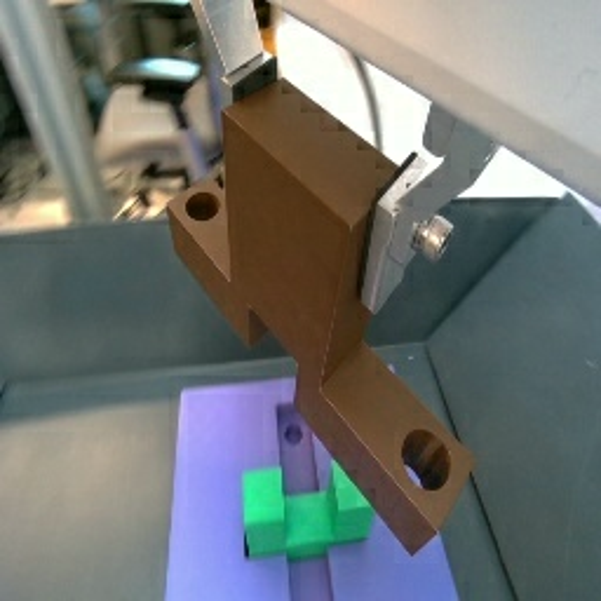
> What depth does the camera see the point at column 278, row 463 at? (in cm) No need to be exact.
34 cm
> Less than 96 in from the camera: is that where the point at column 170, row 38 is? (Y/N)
Y
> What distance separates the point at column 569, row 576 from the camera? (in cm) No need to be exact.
31 cm
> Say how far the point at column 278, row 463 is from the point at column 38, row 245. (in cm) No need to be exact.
30 cm
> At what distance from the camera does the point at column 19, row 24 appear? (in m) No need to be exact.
0.32 m
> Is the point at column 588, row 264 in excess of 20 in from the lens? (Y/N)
N
